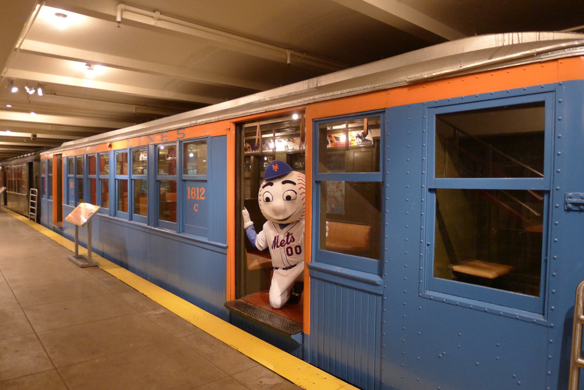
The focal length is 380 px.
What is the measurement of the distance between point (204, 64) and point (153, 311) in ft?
10.6

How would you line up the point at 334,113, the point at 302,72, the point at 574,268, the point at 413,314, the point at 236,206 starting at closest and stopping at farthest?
1. the point at 574,268
2. the point at 413,314
3. the point at 334,113
4. the point at 236,206
5. the point at 302,72

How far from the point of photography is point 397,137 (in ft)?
8.75

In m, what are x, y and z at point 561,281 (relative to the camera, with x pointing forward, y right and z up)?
(1.98, 1.43, -0.46)

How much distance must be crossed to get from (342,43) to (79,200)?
8320 millimetres

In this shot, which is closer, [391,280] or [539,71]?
[539,71]

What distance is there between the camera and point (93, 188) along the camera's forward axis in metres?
8.81

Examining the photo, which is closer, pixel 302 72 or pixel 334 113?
pixel 334 113

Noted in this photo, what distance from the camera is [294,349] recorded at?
3.54 metres

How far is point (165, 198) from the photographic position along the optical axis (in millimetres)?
5797

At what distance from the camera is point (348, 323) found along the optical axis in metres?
3.02

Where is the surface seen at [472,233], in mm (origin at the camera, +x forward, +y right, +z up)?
(2855, 1372, -295)

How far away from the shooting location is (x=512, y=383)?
6.98 ft

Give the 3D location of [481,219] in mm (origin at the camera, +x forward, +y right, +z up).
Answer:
(2885, 1457, -185)

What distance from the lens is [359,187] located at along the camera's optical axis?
3492 millimetres

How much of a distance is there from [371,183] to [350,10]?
1.59 meters

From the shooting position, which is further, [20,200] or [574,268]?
[20,200]

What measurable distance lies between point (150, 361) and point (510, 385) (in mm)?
2903

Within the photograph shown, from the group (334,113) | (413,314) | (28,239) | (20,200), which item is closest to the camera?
(413,314)

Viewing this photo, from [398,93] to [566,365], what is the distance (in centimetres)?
188

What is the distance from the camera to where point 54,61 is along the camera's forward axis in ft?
16.2

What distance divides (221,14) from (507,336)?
3367 millimetres

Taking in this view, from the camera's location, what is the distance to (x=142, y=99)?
6961mm
